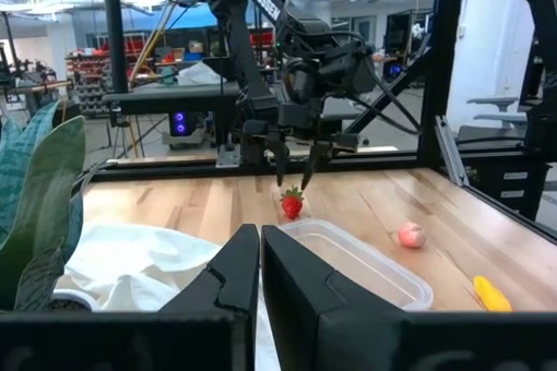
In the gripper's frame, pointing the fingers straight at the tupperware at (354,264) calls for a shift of 13 centimetres right and 16 centimetres down.
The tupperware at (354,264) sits 31 centimetres from the gripper's fingertips.
